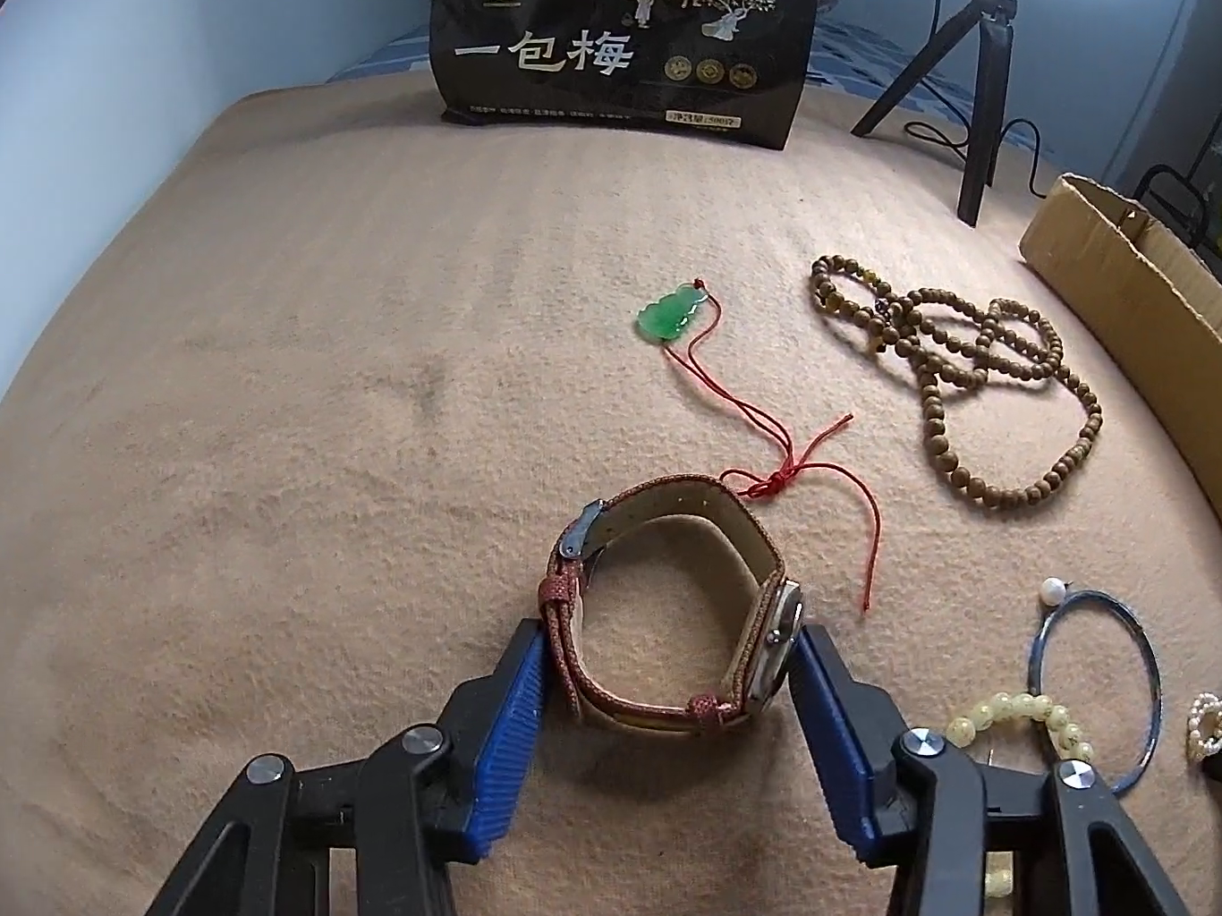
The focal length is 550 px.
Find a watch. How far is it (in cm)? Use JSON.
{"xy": [751, 682], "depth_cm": 10.5}
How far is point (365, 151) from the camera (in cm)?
25.3
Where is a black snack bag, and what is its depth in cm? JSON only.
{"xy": [686, 29], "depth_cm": 24.0}
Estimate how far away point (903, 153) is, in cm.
34.1
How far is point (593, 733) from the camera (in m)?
0.114
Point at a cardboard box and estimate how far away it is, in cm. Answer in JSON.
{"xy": [1089, 234], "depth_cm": 20.7}
